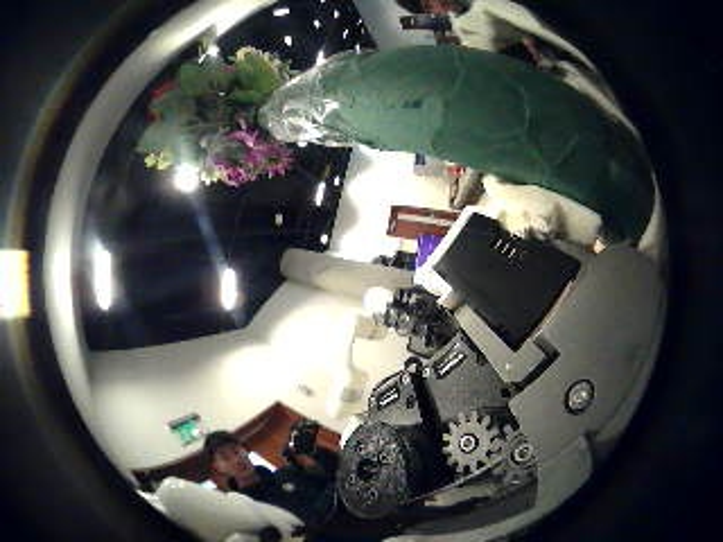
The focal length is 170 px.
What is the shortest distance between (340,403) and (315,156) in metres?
3.967

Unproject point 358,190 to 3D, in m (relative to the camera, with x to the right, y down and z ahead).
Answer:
(0.027, -1.890, 4.011)

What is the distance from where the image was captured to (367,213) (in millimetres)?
3967

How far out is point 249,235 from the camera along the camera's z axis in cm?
253.3

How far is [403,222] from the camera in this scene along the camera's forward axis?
12.830 ft

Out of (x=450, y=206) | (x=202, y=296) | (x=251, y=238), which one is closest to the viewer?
(x=202, y=296)

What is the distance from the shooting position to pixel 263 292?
2.938 meters

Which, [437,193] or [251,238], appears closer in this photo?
[251,238]

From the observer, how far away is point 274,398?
1397mm

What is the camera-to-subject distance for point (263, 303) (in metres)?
2.946

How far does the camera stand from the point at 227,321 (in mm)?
2281

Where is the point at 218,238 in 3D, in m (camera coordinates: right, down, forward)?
(-1.996, -0.418, 2.012)

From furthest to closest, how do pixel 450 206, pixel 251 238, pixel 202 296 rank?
pixel 450 206, pixel 251 238, pixel 202 296

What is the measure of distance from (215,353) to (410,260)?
11.730 feet

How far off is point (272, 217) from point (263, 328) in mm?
1911

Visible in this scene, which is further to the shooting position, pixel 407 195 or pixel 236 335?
pixel 407 195

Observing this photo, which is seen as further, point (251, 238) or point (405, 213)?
point (405, 213)

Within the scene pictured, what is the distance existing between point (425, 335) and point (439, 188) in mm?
4275

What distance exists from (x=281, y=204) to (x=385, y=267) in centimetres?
221.6

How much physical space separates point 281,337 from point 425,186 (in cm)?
423.7

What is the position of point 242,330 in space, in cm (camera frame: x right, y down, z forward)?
(-175.8, 98.0, 223.7)

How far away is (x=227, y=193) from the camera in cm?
194.4

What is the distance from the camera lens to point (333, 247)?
4.152 meters
